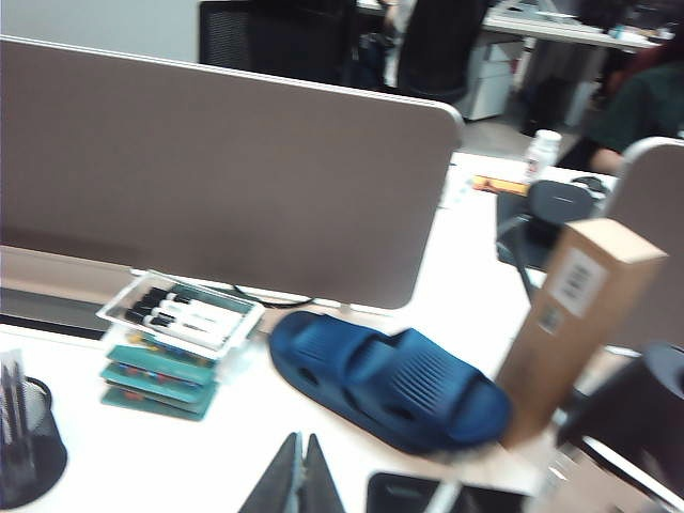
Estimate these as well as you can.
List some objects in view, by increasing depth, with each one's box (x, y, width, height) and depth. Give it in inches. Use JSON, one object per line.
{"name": "brown cardboard box", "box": [497, 218, 170, 229], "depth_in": 17.6}
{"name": "black mesh pen holder", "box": [0, 377, 67, 133], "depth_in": 18.6}
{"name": "black cylindrical object", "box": [558, 343, 126, 152], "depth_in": 20.1}
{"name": "blue slipper", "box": [270, 311, 240, 142], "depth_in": 21.5}
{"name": "clear plastic tray", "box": [97, 270, 167, 90], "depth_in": 23.6}
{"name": "gray desk divider", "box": [601, 138, 83, 210], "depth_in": 23.9}
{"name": "black marker", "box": [146, 287, 93, 35], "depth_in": 24.9}
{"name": "gray desk divider", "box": [1, 36, 461, 272], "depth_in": 25.5}
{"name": "white bottle", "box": [524, 129, 37, 55], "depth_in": 45.5}
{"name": "black office chair", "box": [199, 0, 156, 83], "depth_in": 61.6}
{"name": "black office chair", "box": [398, 0, 91, 104], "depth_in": 86.5}

